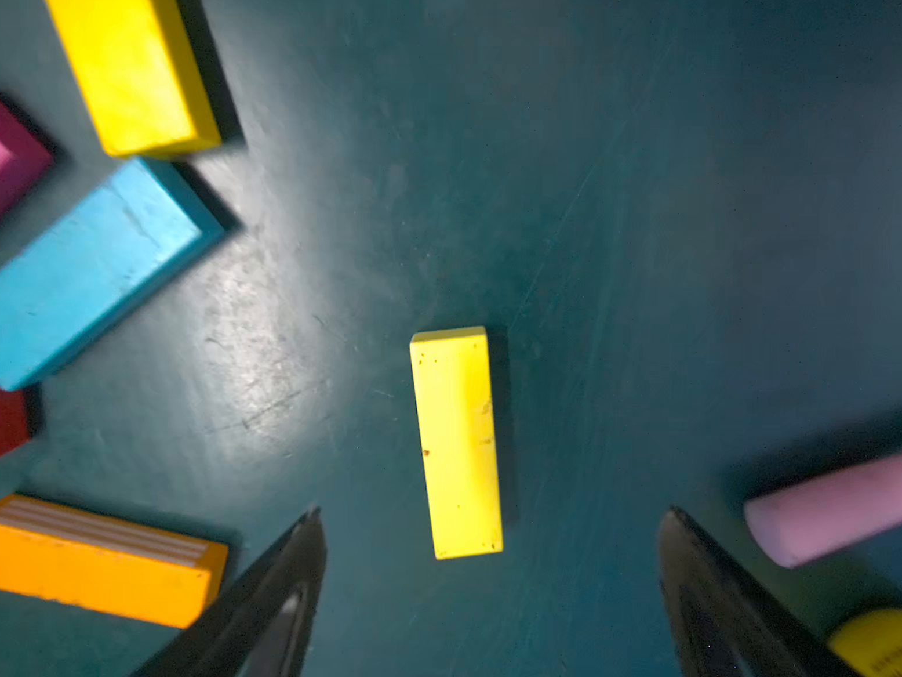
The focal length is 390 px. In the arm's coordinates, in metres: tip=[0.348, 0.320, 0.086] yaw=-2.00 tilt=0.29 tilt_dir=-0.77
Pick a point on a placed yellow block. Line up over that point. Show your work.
Placed yellow block: pixel (122, 32)
Spot straight below the gripper: (470, 433)
Offset right in the picture ≈ -0.110 m
Offset up in the picture ≈ 0.129 m
Picture right, in the arm's axes = (cos(yaw), sin(yaw)) = (cos(-2.00), sin(-2.00)) = (-0.416, -0.909)
Picture up, in the arm's axes = (-sin(yaw), cos(yaw)) = (0.909, -0.416)
Move = offset right * picture right + offset up * picture up = -0.110 * (-0.416, -0.909) + 0.129 * (0.909, -0.416) = (0.163, 0.046) m
New position = tip + move = (0.348, 0.320) + (0.163, 0.046) = (0.511, 0.366) m
Distance to move = sqrt(0.163^2 + 0.046^2) = 0.169 m
Lined up before the move (within 0.02 m)? 0.169 >= 0.02, so no
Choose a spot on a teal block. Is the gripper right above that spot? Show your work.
Teal block: pixel (141, 225)
Spot straight below the gripper: (470, 433)
Offset right in the picture ≈ -0.112 m
Offset up in the picture ≈ 0.073 m
Picture right, in the arm's axes = (cos(yaw), sin(yaw)) = (cos(-2.00), sin(-2.00)) = (-0.416, -0.909)
Picture up, in the arm's axes = (-sin(yaw), cos(yaw)) = (0.909, -0.416)
Move = offset right * picture right + offset up * picture up = -0.112 * (-0.416, -0.909) + 0.073 * (0.909, -0.416) = (0.113, 0.071) m
New position = tip + move = (0.348, 0.320) + (0.113, 0.071) = (0.461, 0.391) m
Distance to move = sqrt(0.113^2 + 0.071^2) = 0.133 m
Lined up (within 0.02 m)? 0.133 >= 0.02, so no
